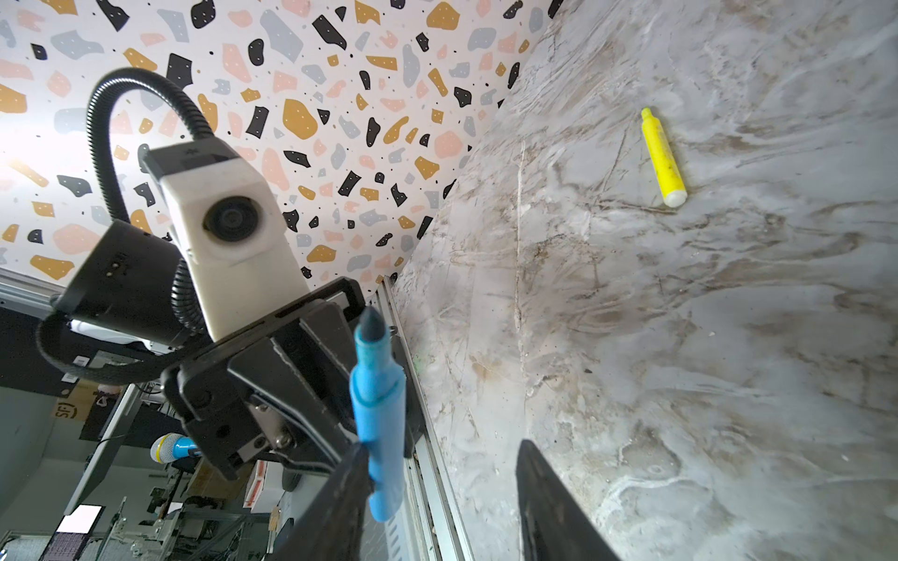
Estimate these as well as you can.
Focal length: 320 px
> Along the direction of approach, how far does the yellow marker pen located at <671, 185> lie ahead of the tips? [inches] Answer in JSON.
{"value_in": 7.8}
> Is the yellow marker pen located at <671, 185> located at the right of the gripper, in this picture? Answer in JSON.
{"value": true}
